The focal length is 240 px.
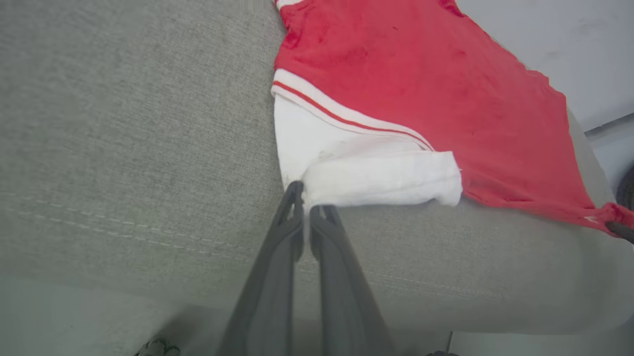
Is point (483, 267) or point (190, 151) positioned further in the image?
point (483, 267)

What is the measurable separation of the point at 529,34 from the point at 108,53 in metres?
0.949

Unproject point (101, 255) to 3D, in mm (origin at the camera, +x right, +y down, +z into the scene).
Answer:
(-107, 42, 114)

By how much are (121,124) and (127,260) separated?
7.1 centimetres

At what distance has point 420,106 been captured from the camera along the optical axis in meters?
0.215

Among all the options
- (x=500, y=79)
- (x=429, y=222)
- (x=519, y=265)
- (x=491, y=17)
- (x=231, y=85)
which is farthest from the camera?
(x=491, y=17)

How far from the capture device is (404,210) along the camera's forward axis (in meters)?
0.193

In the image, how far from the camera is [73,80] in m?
0.119

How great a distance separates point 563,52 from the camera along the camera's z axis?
26.78 inches

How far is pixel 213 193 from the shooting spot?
13.9cm

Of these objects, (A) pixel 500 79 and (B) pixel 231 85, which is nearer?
(B) pixel 231 85

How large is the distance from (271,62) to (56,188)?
5.54 inches

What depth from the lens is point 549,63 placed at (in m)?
0.715

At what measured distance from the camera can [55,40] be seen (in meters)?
0.119

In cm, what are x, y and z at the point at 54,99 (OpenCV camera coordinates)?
(-13.4, -3.6, 11.5)

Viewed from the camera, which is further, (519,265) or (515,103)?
(515,103)

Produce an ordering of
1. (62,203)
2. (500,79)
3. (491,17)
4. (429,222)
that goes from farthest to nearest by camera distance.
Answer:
(491,17) → (500,79) → (429,222) → (62,203)

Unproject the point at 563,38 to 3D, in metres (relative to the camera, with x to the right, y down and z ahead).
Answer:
(0.709, -0.381, 0.646)

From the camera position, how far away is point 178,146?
13.5cm

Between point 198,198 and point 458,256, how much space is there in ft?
0.723

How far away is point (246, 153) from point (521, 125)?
0.327 m

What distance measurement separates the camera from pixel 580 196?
1.004 ft

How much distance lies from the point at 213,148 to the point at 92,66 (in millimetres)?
77
